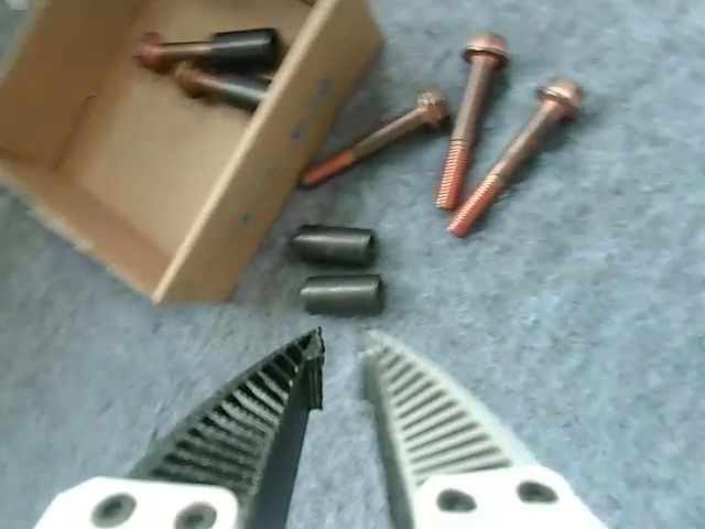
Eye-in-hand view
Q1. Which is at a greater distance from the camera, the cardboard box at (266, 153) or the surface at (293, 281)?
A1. The surface at (293, 281).

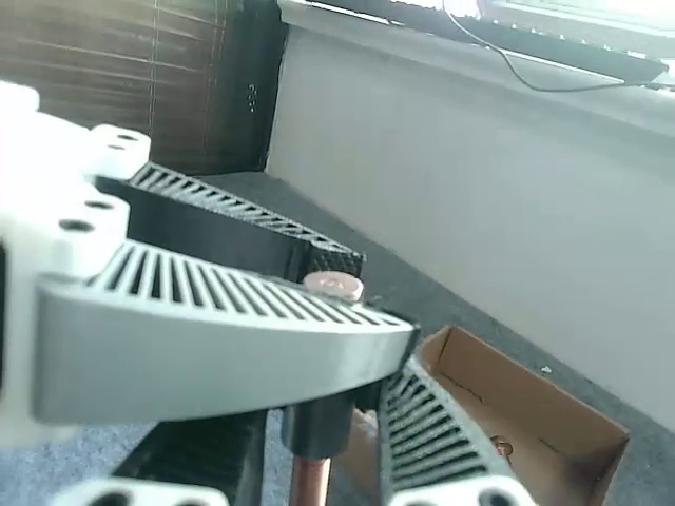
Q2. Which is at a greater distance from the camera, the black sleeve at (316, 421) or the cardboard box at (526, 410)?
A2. The cardboard box.

